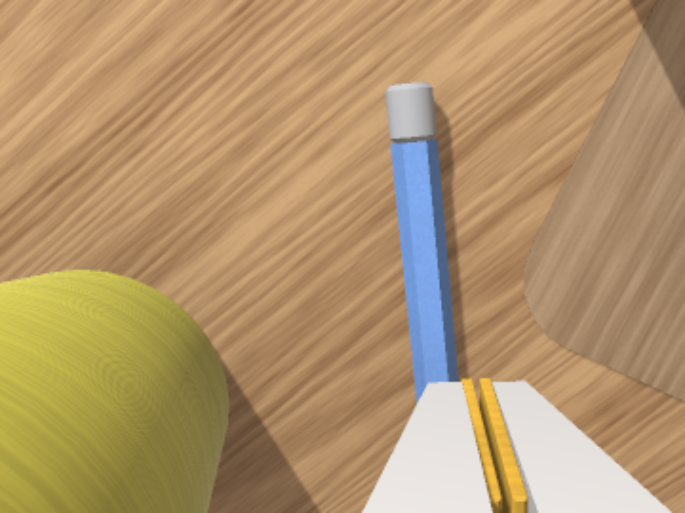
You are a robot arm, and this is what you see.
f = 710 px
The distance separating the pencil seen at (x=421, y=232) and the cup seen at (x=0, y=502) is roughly 87 mm.
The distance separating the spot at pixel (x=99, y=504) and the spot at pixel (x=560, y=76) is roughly 109 mm.
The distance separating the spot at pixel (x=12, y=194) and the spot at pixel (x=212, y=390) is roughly 57 mm.
